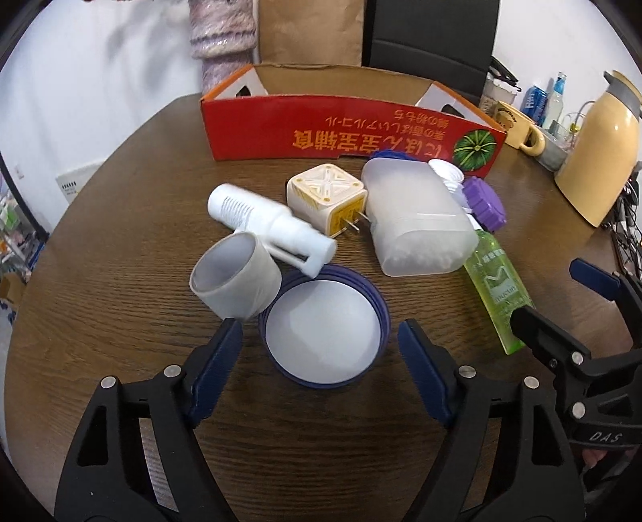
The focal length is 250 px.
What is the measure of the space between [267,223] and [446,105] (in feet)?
1.138

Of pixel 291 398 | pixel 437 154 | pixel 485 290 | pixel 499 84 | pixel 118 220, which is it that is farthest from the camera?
pixel 499 84

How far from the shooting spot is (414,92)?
1.143ft

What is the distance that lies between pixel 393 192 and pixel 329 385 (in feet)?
0.380

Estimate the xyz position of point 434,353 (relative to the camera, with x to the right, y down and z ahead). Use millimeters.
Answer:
(41, 35, 76)

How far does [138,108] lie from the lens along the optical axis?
44.3cm

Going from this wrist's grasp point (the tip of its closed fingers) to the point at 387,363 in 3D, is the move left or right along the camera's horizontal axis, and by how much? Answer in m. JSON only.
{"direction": "right", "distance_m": 0.037}

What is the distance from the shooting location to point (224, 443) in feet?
0.291

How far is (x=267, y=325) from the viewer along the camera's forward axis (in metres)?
0.124

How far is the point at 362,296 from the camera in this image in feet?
0.441

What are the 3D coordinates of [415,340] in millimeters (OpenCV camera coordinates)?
(37, 33, 86)

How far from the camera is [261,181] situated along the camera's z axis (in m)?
0.209

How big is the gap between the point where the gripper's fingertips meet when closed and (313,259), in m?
0.032

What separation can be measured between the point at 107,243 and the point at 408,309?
24.7cm

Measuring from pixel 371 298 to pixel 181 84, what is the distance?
635 millimetres

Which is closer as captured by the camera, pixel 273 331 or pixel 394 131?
pixel 273 331

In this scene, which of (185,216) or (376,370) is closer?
(376,370)

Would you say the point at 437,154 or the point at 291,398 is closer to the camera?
the point at 291,398

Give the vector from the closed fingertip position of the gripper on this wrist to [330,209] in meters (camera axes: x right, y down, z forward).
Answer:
(0.007, -0.062, 0.016)

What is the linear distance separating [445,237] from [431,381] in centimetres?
9.1

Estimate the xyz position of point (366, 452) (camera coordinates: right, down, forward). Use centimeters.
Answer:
(2.3, 9.7, 9.0)

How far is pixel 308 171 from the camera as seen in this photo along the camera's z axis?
16.7 cm

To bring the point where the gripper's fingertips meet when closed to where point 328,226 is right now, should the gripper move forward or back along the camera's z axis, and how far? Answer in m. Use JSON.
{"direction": "forward", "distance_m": 0.026}

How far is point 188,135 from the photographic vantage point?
278 mm

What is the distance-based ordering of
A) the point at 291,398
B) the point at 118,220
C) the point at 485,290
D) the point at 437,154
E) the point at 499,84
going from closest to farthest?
the point at 291,398, the point at 485,290, the point at 118,220, the point at 437,154, the point at 499,84

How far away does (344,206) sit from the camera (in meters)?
0.152

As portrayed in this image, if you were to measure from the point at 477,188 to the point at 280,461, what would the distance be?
0.776 feet
